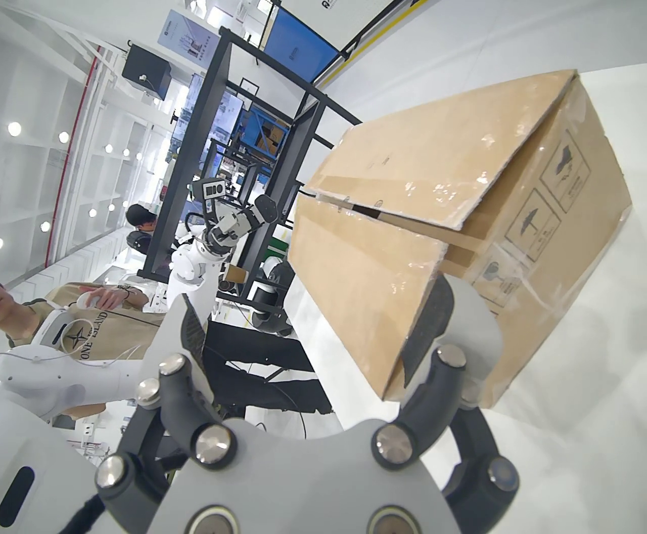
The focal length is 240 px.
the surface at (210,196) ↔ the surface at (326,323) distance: 0.372 m
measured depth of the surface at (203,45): 3.037 m
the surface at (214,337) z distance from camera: 1.063 m
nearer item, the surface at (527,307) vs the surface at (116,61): The surface at (527,307)
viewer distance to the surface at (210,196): 0.499 m
